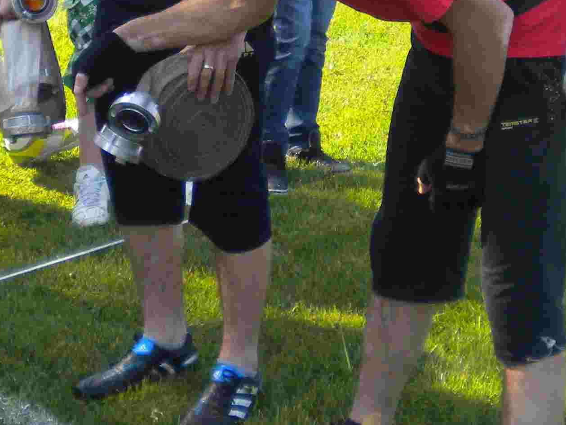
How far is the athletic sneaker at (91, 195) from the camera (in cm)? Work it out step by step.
Opposite edges: (90, 163), (90, 228)
Actual span parallel to the image plane: about 17.6 cm
Apparent span = 228 - 163 = 65 px
Focal length: about 1660 px
Depth = focal length * actual span / apparent span = 1660 * 17.6 / 65 = 449.5 cm
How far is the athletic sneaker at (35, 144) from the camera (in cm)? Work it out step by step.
Opposite edges: (5, 152), (77, 137)
Actual span parallel to the image plane: about 22.1 cm
Apparent span = sqrt((77 - 5)^2 + (152 - 137)^2) = 74 px
Depth = focal length * actual span / apparent span = 1660 * 22.1 / 74 = 495.8 cm
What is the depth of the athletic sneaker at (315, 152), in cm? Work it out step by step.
Opposite edges: (288, 151), (351, 166)
Actual span parallel to the image plane: about 19.3 cm
Apparent span = sqrt((351 - 288)^2 + (166 - 151)^2) = 65 px
Depth = focal length * actual span / apparent span = 1660 * 19.3 / 65 = 492.9 cm
